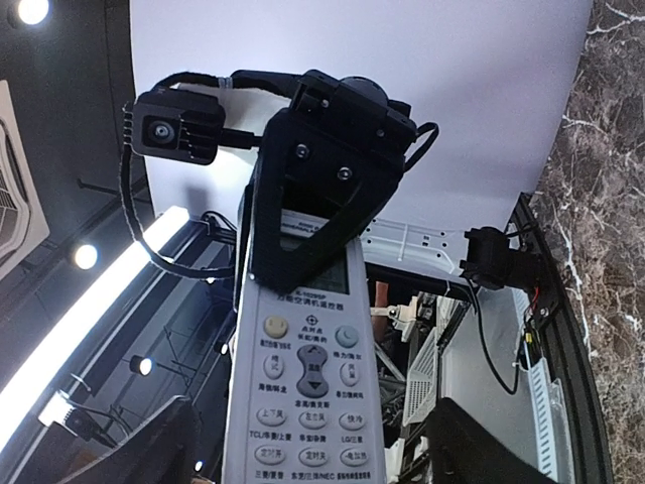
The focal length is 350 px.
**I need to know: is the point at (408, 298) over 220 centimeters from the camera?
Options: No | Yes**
No

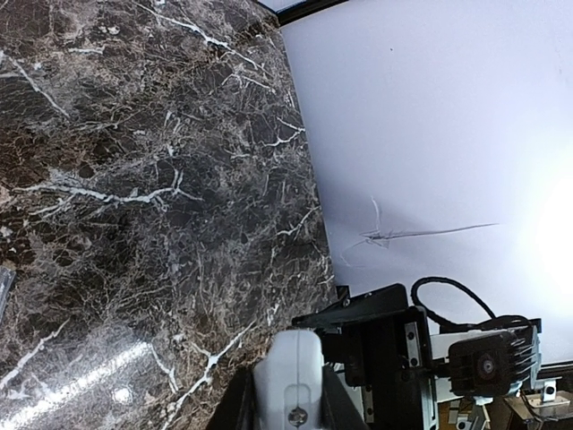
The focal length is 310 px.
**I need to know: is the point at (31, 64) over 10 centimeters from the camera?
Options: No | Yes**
Yes

